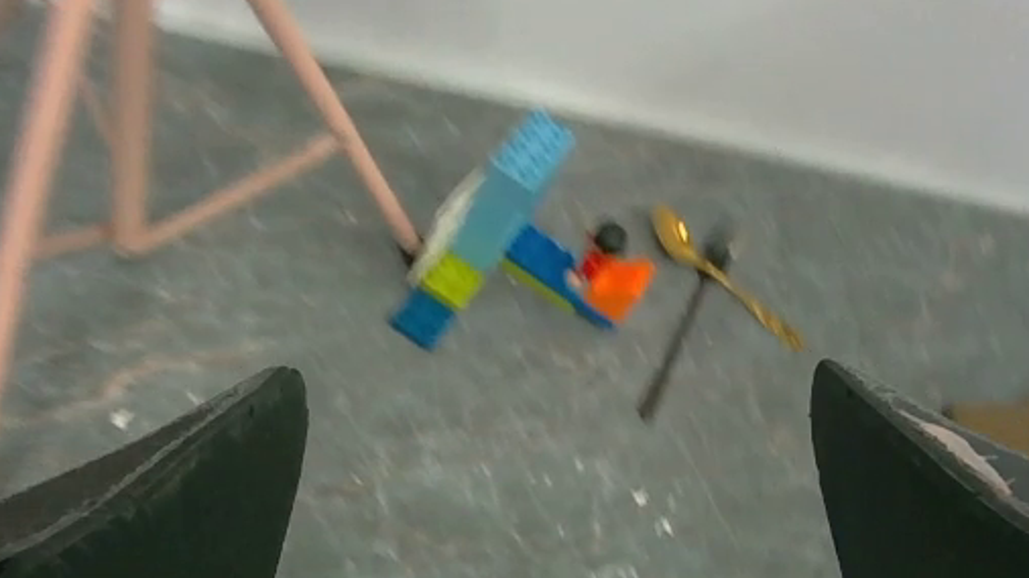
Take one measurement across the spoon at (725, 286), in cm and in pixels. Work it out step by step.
Real size ≈ 15.1 cm
Edges: (650, 214), (785, 344)
Size in the image = √((785 - 650)² + (344 - 214)²) = 187 px
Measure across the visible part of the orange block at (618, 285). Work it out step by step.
Real size ≈ 4.8 cm
Edges: (597, 311), (640, 259)
Size in the image = √((640 - 597)² + (311 - 259)²) = 67 px
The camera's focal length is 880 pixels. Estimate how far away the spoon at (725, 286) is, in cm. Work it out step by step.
Depth = focal length × real size / size in the image = 880 × 15.1 / 187 = 71.1 cm
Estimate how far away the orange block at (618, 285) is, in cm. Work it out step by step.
Depth = focal length × real size / size in the image = 880 × 4.8 / 67 = 63.0 cm
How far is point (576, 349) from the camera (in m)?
0.62
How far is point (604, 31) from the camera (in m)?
0.74
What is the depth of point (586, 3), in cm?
72.0
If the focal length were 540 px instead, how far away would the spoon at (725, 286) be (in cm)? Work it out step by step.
Depth = focal length × real size / size in the image = 540 × 15.1 / 187 = 43.6 cm
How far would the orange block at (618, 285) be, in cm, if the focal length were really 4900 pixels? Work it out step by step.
Depth = focal length × real size / size in the image = 4900 × 4.8 / 67 = 351.0 cm
